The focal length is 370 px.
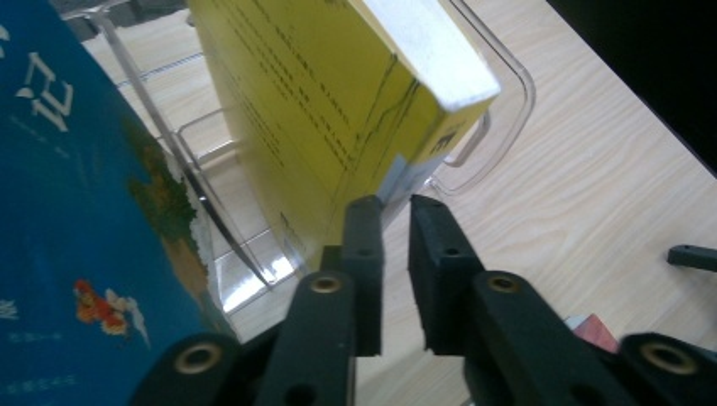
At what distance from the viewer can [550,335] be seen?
57 millimetres

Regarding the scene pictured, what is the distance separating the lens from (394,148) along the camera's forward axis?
8.6 cm

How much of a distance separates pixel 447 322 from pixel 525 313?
21 mm

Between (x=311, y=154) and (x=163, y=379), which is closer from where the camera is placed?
(x=163, y=379)

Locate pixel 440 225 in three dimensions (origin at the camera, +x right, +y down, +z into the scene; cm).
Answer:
(2.0, 0.5, 8.9)

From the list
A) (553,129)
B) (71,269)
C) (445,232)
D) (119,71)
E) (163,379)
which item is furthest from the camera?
(553,129)

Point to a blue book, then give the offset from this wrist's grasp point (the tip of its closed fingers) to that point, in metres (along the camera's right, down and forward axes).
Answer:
(76, 212), offset (-0.111, -0.004, 0.018)

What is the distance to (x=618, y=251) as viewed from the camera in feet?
1.06

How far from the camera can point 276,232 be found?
26.5cm

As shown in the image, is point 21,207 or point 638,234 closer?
point 21,207

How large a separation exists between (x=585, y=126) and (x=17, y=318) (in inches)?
17.14

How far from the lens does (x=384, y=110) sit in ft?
0.27

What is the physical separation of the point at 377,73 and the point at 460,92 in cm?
1.9

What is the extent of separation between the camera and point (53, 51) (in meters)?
0.14

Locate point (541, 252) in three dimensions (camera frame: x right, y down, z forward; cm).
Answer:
(15.6, 4.2, 31.1)

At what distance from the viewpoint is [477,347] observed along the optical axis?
73 mm

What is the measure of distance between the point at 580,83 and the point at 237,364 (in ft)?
1.47

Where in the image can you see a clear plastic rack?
(501, 110)

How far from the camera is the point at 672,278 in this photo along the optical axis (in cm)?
32.4

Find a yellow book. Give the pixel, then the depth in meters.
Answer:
(339,93), 0.094 meters
